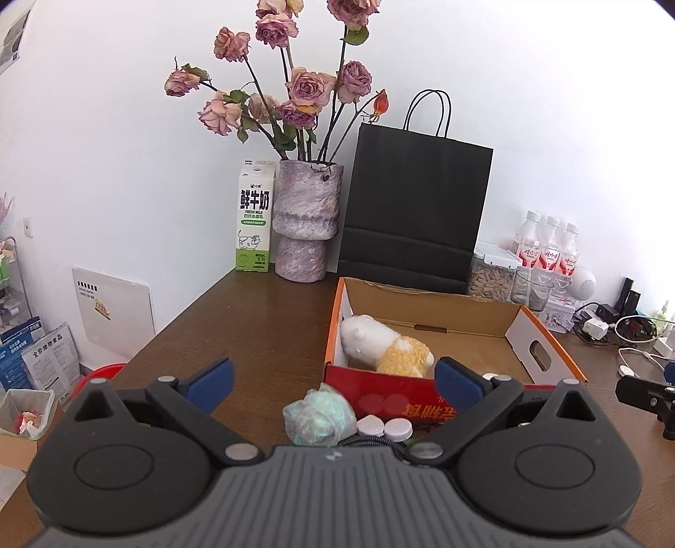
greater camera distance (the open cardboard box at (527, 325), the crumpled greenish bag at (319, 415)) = The open cardboard box.
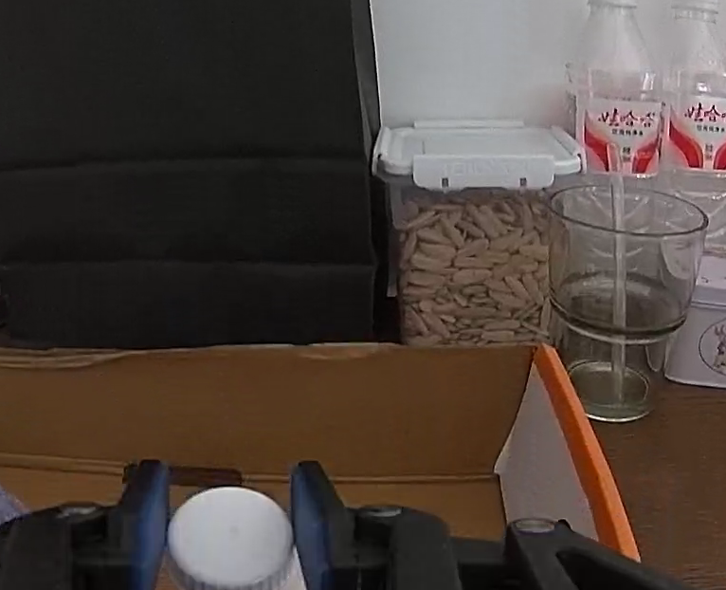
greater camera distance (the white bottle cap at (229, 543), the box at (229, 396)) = The box.
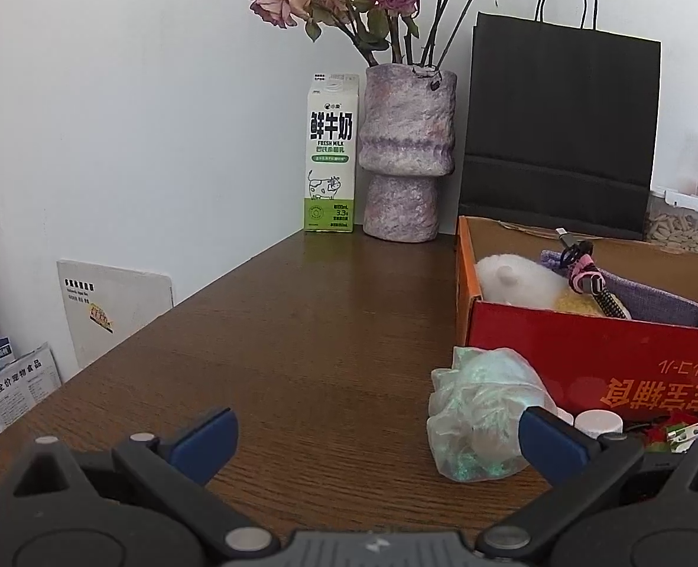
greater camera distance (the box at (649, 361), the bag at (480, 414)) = The box.
